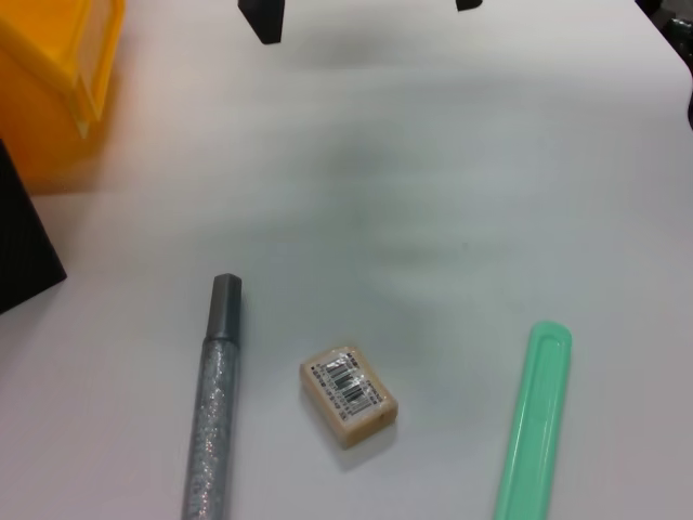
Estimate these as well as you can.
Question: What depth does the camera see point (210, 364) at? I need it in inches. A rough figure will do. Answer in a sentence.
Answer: In camera coordinates, point (210, 364) has a depth of 9in.

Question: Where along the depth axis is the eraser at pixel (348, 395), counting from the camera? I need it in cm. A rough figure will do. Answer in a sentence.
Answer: The camera is separated from the eraser at pixel (348, 395) by 23cm.

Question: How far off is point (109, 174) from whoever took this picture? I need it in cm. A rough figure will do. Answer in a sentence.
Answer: Looking through the camera, point (109, 174) is about 32cm away.

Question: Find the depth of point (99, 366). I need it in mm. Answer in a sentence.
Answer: The estimated depth of point (99, 366) from the camera is 252mm.

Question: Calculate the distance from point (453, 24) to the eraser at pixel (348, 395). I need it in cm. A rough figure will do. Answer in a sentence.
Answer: Point (453, 24) and the eraser at pixel (348, 395) sit about 28cm from each other.

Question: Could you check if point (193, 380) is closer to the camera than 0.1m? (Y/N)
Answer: N

